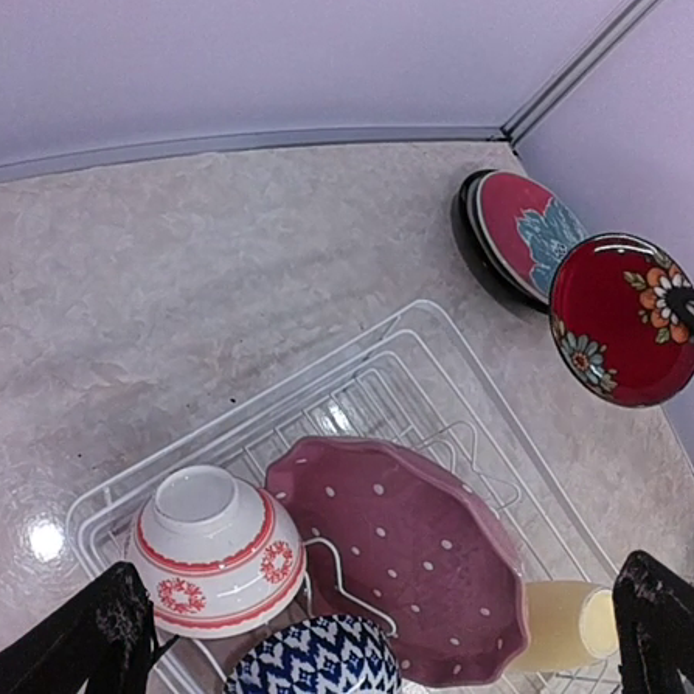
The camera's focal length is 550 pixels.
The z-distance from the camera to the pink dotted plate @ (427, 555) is 0.280 meters.
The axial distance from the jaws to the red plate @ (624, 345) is 0.330 meters.
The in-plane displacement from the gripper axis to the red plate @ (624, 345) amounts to 0.222 meters right and 0.128 meters down.
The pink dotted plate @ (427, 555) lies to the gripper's right.
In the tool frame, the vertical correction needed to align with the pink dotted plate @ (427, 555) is 0.150 meters down.
